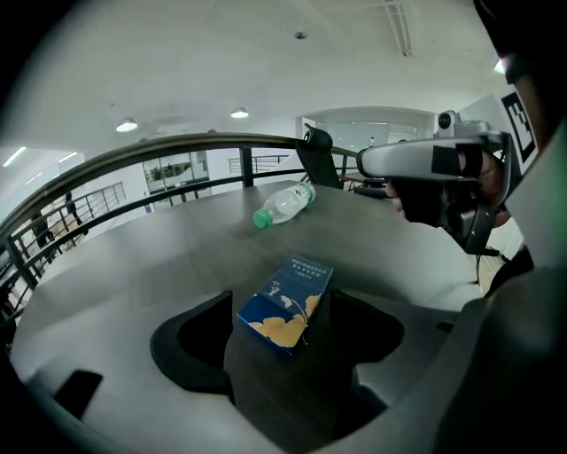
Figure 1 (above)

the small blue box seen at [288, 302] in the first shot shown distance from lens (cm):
11
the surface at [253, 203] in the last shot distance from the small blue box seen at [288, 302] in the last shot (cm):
36
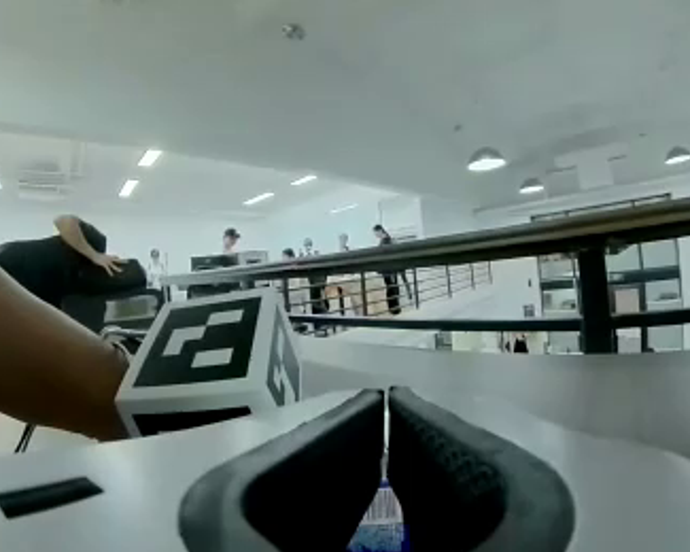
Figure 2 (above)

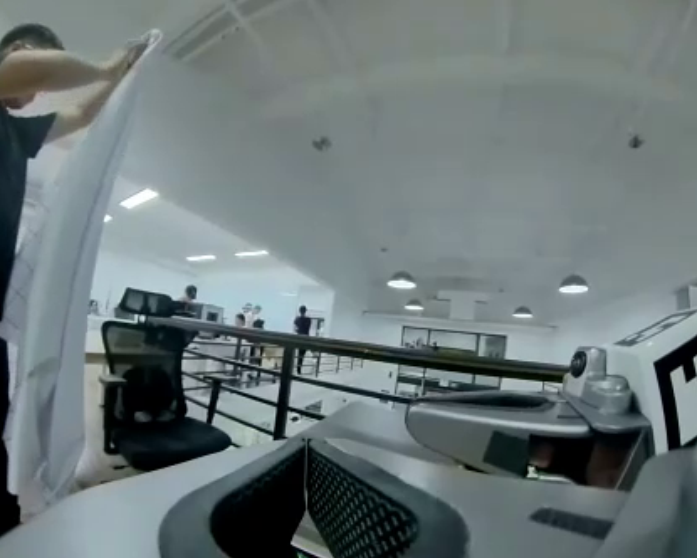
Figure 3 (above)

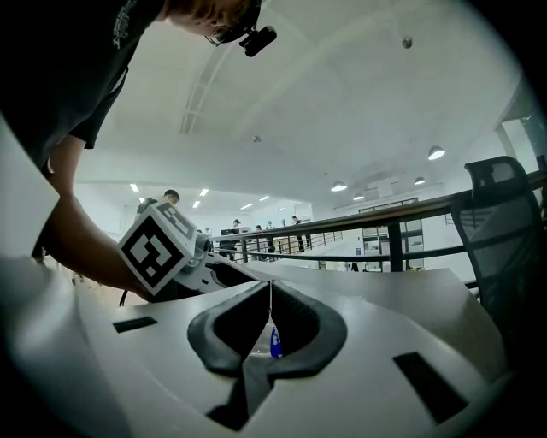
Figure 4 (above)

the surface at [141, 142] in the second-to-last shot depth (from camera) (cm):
179
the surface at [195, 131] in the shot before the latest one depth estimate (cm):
224
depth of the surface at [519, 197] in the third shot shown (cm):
378
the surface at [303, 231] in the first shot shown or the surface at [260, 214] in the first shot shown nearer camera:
surface at [260, 214] in the first shot shown
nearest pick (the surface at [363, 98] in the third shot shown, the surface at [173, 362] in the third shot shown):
surface at [173, 362] in the third shot shown
